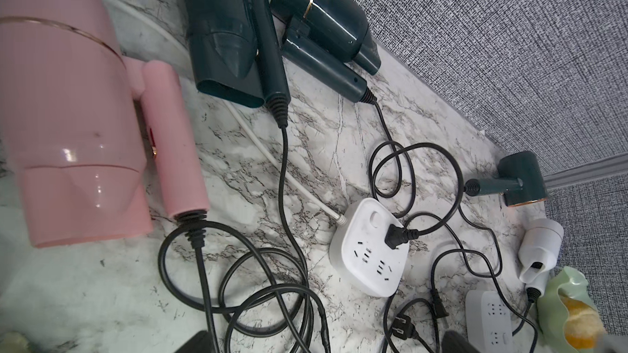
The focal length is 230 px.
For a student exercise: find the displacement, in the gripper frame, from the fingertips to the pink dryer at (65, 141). In the tool frame, the pink dryer at (65, 141) is offset from the fingertips by 14.7 centimetres to the left, 6.1 centimetres up and 7.3 centimetres forward.
